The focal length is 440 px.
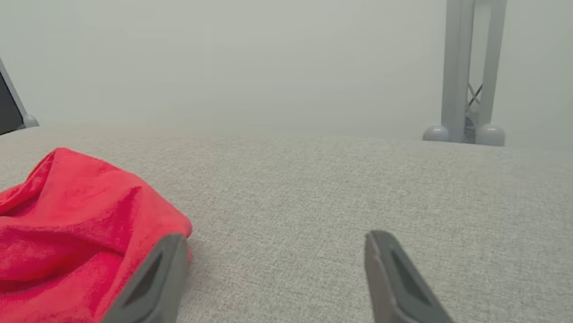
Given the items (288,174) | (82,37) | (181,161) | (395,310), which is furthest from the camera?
(82,37)

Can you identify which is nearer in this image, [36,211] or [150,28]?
[36,211]

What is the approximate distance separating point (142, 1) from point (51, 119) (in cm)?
45.0

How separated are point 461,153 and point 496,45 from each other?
1.047ft

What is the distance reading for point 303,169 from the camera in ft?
1.204

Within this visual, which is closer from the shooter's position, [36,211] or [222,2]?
[36,211]

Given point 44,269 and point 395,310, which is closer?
point 395,310

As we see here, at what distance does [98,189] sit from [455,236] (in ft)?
0.698

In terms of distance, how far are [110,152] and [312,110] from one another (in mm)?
390

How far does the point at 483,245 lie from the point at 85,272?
0.218m

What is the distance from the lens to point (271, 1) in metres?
0.706

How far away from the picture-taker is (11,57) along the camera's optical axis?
3.308 ft

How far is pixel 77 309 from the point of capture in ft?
0.671

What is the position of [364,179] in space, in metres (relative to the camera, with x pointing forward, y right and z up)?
(0.337, 0.059, -0.014)

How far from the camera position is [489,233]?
0.260 metres

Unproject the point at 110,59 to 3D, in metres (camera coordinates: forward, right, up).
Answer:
(0.894, -0.352, 0.203)

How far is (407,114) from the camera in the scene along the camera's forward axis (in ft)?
2.316

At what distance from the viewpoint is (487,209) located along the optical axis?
28.3 cm

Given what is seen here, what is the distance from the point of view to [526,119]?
650mm

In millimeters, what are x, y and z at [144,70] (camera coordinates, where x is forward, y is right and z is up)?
(874, -277, 177)

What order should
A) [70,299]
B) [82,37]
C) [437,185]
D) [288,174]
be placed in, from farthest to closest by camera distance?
[82,37]
[288,174]
[437,185]
[70,299]

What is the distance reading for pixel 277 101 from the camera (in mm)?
787

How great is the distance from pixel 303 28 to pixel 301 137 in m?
0.315
